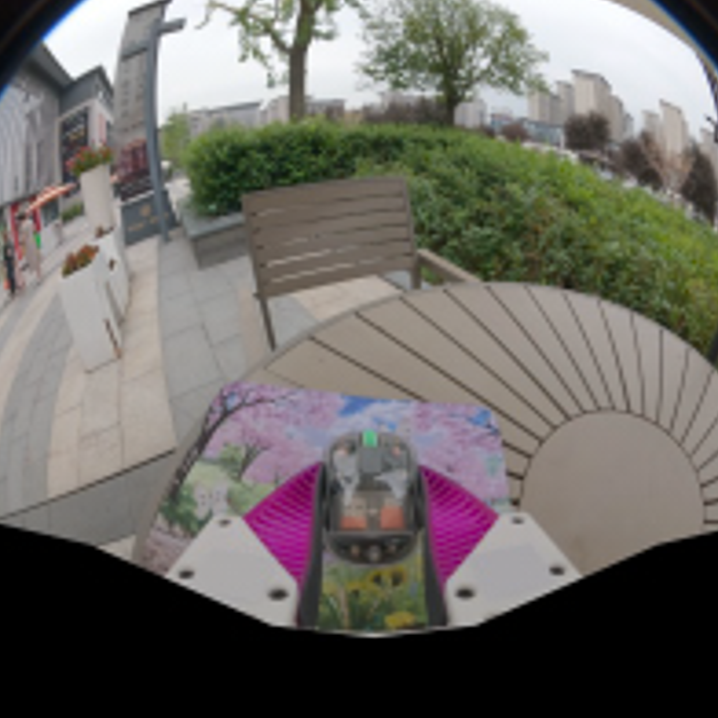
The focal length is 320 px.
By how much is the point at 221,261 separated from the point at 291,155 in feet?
4.287

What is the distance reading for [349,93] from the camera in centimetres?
431.0

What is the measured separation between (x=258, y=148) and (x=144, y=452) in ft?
9.305

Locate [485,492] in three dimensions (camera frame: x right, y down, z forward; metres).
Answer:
(0.095, 0.103, 0.216)

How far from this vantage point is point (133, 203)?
3.425 meters

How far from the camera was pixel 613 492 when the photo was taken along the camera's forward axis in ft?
0.635

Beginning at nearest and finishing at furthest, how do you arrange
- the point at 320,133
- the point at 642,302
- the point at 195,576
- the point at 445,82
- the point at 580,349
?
the point at 195,576
the point at 580,349
the point at 642,302
the point at 320,133
the point at 445,82

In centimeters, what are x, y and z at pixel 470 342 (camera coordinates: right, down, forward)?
(13.5, -2.0, 37.2)

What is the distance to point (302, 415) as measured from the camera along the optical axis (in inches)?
11.22

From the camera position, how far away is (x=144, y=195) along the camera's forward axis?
3.476 meters

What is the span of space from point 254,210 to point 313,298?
132.9cm

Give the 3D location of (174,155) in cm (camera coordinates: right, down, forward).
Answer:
(-295.4, -311.6, 358.1)

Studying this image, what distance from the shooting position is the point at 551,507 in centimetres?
20.0

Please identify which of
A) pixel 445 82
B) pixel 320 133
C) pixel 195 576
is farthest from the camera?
pixel 445 82

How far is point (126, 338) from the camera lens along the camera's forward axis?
1817 millimetres

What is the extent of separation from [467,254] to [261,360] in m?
2.067

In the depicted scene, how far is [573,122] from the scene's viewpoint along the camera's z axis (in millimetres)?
3915

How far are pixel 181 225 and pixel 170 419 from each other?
416.4 centimetres

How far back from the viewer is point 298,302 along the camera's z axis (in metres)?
2.066

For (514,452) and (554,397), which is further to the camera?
(554,397)

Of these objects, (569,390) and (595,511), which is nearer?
(595,511)

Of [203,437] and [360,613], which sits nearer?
[360,613]

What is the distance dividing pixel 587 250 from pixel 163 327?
2719 mm
